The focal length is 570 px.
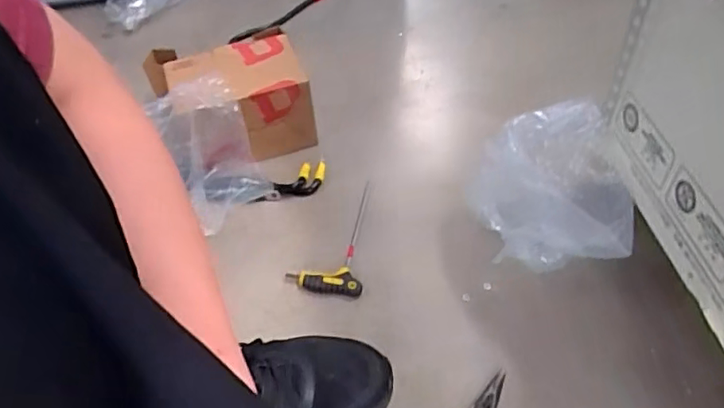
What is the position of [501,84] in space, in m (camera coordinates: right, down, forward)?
(0.206, -0.175, 0.841)

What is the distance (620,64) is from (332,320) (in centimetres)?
40.8

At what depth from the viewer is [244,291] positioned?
0.652 metres

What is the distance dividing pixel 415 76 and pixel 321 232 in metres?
0.335

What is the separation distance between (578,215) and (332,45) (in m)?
0.534

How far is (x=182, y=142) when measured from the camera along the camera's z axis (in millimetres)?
709

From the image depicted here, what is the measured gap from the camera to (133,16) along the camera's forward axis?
1.041 metres

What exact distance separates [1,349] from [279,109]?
0.559m

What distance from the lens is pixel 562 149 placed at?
0.647 m

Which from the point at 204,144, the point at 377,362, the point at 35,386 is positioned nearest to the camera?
the point at 35,386

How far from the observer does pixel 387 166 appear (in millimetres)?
802

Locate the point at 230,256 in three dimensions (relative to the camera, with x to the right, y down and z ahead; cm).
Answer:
(-15.8, 6.4, 68.7)

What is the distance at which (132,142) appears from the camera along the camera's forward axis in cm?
35.9

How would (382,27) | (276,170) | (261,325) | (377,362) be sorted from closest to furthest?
(377,362) < (261,325) < (276,170) < (382,27)

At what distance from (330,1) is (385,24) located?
22.0 centimetres

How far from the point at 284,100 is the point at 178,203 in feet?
1.262

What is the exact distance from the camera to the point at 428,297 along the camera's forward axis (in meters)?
0.650

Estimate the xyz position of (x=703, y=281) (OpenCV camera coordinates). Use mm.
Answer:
(306, 70, 512)

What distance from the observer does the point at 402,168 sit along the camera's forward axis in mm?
796

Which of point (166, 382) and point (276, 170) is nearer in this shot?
point (166, 382)

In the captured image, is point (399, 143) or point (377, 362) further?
point (399, 143)

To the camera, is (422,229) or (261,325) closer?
(261,325)

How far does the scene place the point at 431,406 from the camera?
1.842ft
